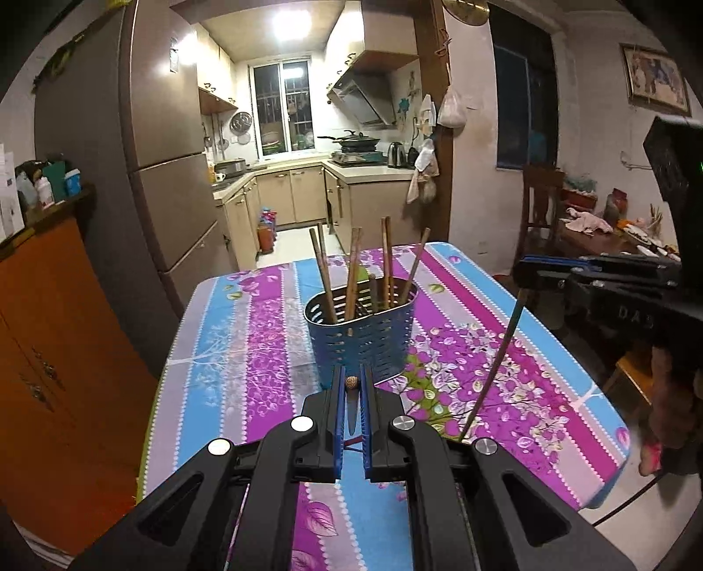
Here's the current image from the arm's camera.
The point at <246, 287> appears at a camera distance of 0.660 metres.
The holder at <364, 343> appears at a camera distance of 0.342 metres.
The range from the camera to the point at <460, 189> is 1.466 metres.
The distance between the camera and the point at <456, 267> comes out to 0.685 metres.
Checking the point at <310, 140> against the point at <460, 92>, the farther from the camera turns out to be the point at <310, 140>.
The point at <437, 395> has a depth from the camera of 0.376 metres.
